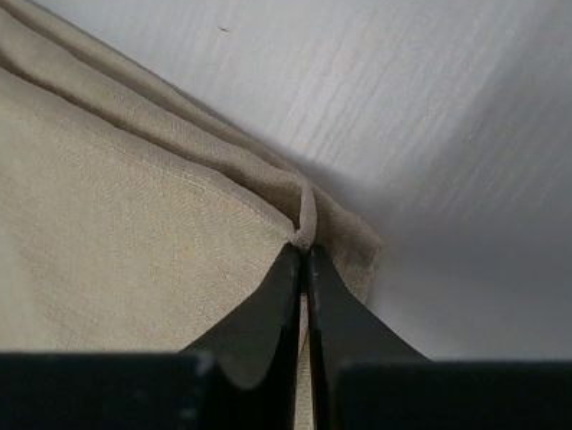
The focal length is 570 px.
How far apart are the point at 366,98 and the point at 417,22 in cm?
2.2

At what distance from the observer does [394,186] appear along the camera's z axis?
138mm

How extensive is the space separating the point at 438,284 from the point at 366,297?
20mm

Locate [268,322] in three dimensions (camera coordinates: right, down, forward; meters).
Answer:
(-0.003, 0.017, 0.093)

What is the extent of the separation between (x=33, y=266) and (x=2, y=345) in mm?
68

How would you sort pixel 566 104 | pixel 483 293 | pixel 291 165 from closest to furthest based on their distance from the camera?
pixel 566 104
pixel 483 293
pixel 291 165

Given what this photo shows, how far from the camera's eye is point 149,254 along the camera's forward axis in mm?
187

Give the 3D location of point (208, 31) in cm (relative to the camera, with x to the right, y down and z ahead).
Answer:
(-2.2, -5.2, 15.9)

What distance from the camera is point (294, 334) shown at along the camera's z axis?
3.50 inches

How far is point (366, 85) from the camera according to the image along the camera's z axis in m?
0.135

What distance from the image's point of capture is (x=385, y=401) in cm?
3.3

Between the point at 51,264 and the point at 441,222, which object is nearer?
the point at 441,222

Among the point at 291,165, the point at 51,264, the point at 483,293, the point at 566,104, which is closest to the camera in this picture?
the point at 566,104

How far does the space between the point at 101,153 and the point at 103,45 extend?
35mm

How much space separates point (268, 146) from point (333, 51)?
0.033 meters

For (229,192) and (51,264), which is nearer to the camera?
(229,192)

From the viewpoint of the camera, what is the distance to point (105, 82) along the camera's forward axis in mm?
177

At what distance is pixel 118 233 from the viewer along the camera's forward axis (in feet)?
0.628

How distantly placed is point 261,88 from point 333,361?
9.5 cm

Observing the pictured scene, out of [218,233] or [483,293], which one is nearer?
[483,293]

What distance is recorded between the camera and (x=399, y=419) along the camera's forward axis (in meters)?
0.032

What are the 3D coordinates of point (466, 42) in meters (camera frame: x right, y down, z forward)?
(0.039, -0.037, 0.119)

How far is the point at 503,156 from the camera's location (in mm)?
121
